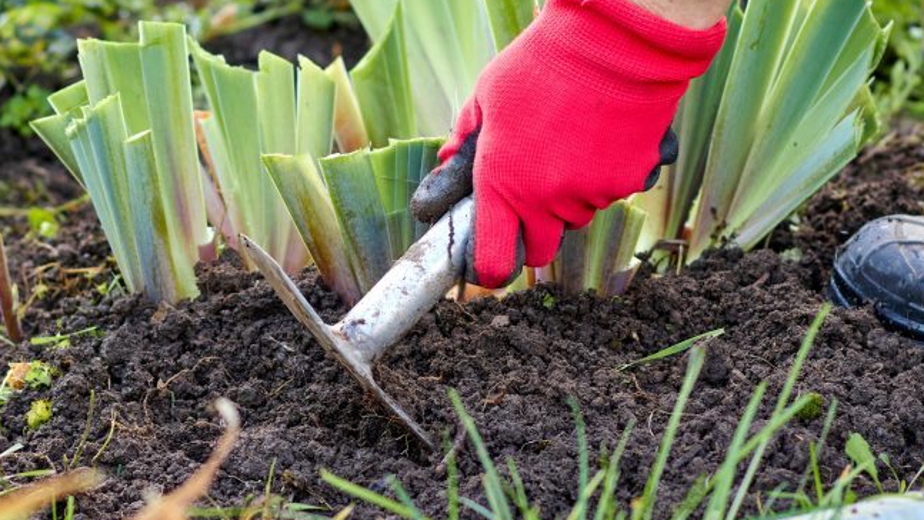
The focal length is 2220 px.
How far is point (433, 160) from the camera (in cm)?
109.7
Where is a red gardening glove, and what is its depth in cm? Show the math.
Position in the image: (566, 123)
Edge pixels: (469, 277), (651, 15)
Size in pixels = √((651 - 469)² + (277 - 15)²) = 319 px
True size ≈ 15.0 cm
Depth = focal length × true size / size in pixels = 2220 × 15.0 / 319 = 104.4 cm
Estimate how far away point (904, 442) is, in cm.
100.7
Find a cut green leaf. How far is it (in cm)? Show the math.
Position in the image: (137, 156)
Edge pixels: (114, 45), (166, 302)
Size in pixels = √((166 - 114)² + (302 - 45)²) = 262 px
True size ≈ 13.3 cm
Depth = focal length × true size / size in pixels = 2220 × 13.3 / 262 = 112.7 cm
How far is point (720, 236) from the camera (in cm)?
118.6
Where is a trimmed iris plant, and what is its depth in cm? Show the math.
Position in the image: (412, 95)
Edge pixels: (63, 157), (869, 77)
Size in pixels = √((869 - 63)² + (157 - 77)²) = 810 px
True size ≈ 41.8 cm
Depth = focal length × true size / size in pixels = 2220 × 41.8 / 810 = 114.6 cm
